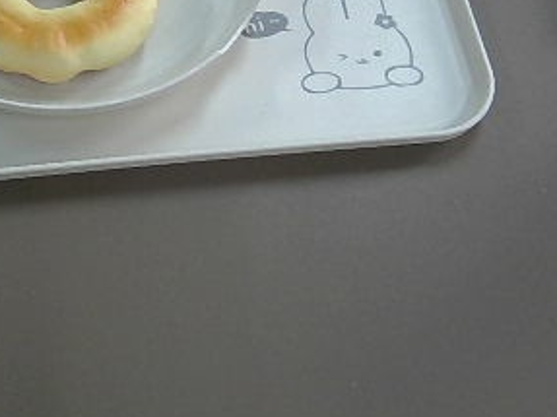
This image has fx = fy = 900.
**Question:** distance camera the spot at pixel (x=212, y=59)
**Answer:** around 40.6 cm

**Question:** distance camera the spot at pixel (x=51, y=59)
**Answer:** around 39.2 cm

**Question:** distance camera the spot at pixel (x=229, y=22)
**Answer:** around 43.4 cm

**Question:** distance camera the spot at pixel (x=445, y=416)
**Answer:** around 37.4 cm

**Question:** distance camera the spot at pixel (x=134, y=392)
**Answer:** around 36.3 cm

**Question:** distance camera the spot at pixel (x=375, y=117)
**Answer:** around 43.1 cm

